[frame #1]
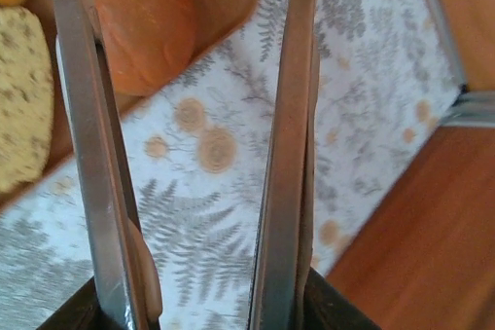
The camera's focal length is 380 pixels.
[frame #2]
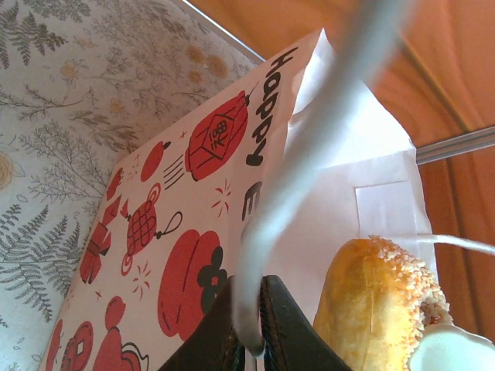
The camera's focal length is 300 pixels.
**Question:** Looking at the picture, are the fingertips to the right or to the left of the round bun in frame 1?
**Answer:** Right.

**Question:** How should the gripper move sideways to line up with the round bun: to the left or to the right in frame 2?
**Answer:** Right.

